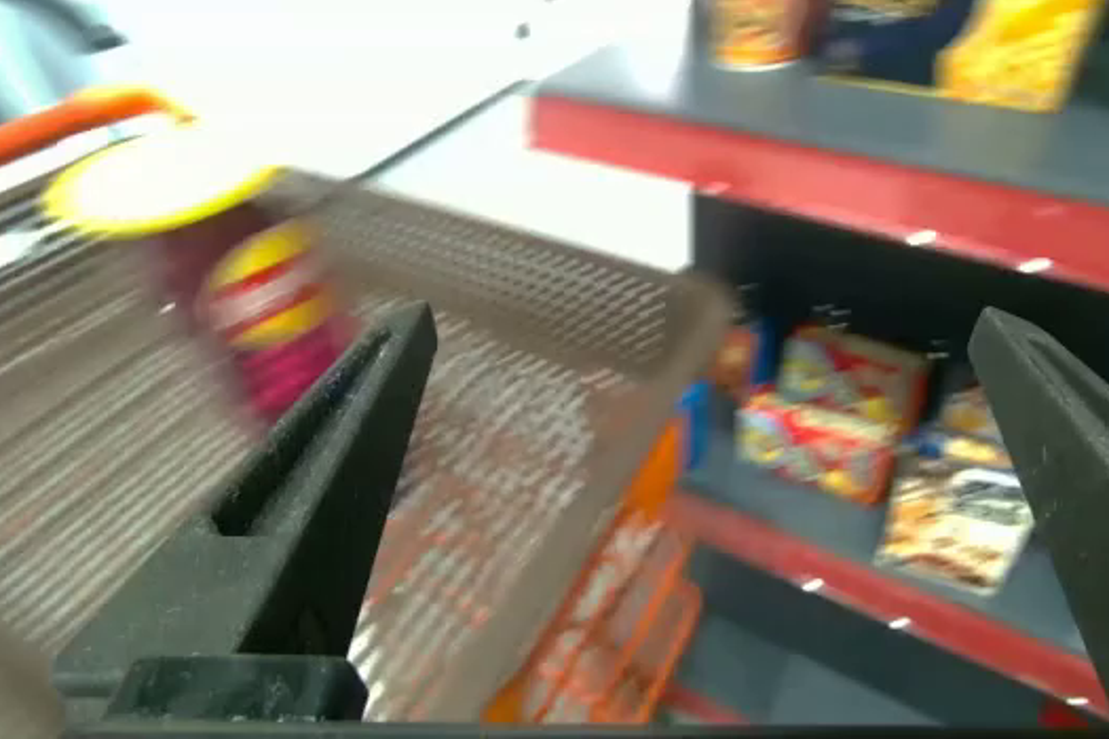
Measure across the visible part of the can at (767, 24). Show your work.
Actual size ≈ 7.5 cm
Opposite edges: (710, 24), (810, 24)
Size in the image = 810 − 710 = 100 px
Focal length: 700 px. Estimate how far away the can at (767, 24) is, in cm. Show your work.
Distance = focal length × actual size ÷ size in the image = 700 × 7.5 ÷ 100 = 52.5 cm
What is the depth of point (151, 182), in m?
0.256
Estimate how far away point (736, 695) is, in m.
0.938
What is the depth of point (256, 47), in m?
1.575
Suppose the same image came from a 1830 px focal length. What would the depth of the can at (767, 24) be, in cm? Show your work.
Distance = focal length × actual size ÷ size in the image = 1830 × 7.5 ÷ 100 = 137.2 cm
